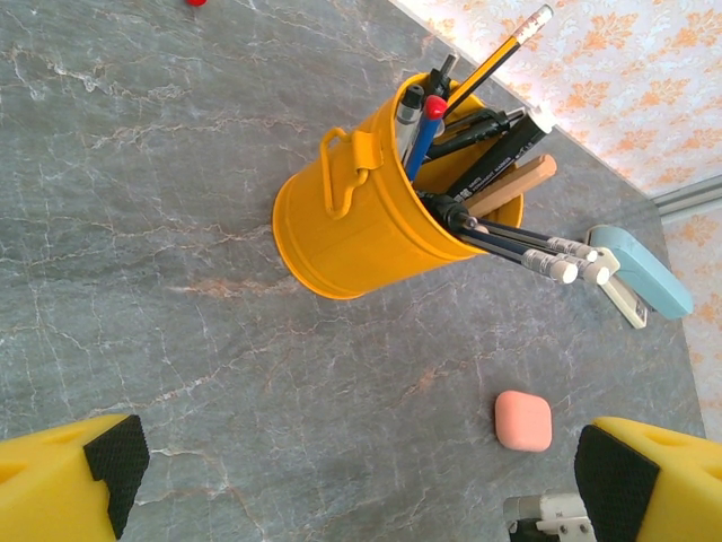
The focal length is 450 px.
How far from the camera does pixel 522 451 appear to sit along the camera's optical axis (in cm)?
36.8

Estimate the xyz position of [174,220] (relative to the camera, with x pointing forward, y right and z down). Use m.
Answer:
(0.238, -0.098, -0.028)

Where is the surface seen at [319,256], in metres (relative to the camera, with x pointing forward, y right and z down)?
(0.249, -0.020, -0.009)

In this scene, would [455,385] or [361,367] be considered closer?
[361,367]

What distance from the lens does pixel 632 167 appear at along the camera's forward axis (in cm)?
70.4

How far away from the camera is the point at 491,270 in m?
0.404

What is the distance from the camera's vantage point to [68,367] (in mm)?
194

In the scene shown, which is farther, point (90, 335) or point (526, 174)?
point (526, 174)

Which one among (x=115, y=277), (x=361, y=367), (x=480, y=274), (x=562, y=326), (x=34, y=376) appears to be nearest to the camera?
(x=34, y=376)

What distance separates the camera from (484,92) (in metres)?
0.480

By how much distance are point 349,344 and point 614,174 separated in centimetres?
57.1

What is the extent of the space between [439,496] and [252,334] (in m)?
0.174

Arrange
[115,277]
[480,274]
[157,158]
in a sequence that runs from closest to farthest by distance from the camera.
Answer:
1. [115,277]
2. [157,158]
3. [480,274]

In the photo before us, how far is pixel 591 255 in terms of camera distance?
6.44 inches

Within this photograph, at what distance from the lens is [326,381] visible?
0.271m

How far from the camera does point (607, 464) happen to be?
0.080 metres

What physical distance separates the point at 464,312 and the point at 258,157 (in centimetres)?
20.3

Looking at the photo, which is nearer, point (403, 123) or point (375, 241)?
point (403, 123)

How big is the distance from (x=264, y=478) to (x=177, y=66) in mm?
241

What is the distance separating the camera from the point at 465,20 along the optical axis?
1.554 feet

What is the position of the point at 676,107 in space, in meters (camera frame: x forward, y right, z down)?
(0.581, 0.424, -0.217)

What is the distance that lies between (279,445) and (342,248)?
0.113 m

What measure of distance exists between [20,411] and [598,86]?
2.122ft
